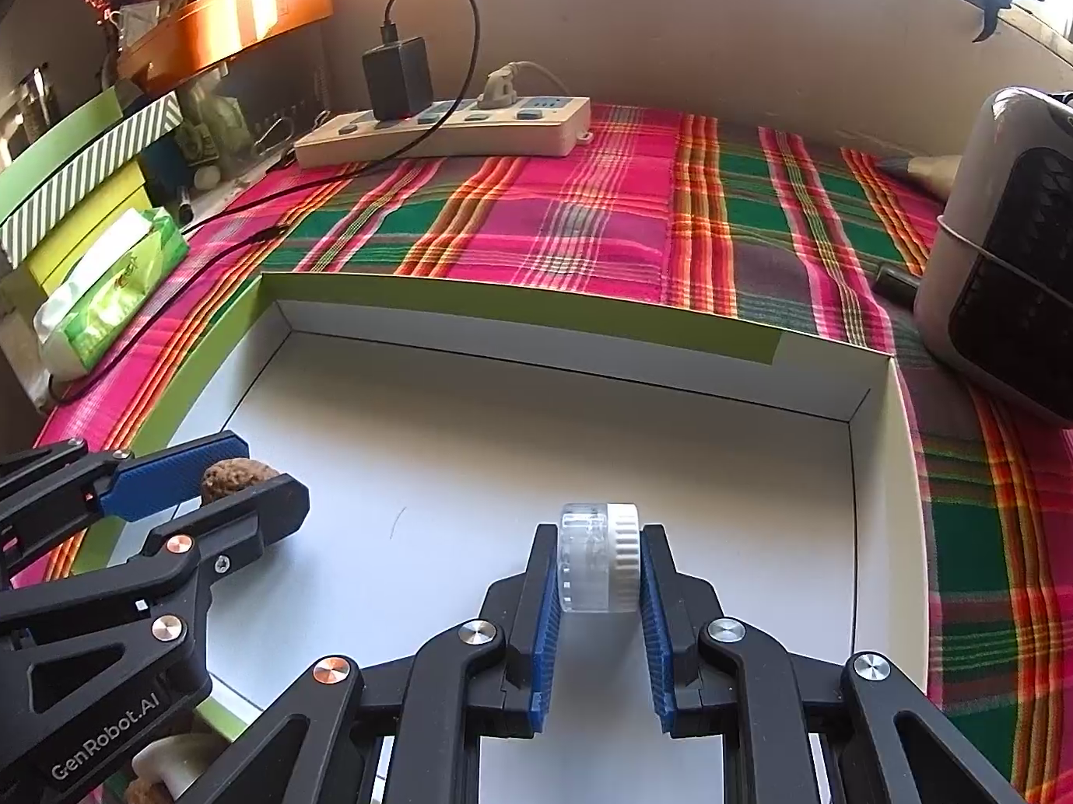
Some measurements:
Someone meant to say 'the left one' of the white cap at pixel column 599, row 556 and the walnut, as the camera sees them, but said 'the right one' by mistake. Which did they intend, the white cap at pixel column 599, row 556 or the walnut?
the walnut
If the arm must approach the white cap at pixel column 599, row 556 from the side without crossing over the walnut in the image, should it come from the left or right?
right
